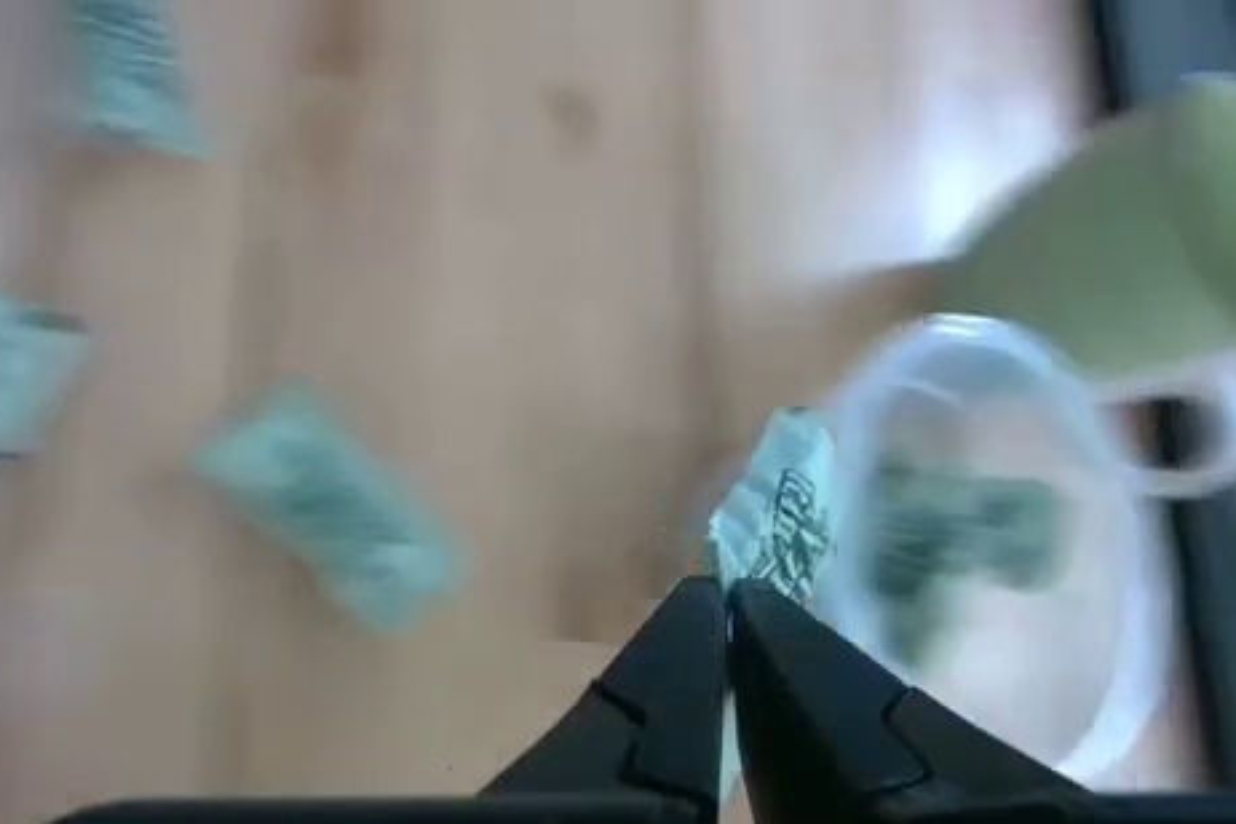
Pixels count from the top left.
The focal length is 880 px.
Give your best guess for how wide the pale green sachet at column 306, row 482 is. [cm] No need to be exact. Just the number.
3
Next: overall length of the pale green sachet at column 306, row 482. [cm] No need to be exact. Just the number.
6
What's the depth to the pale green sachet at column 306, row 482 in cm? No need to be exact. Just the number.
19
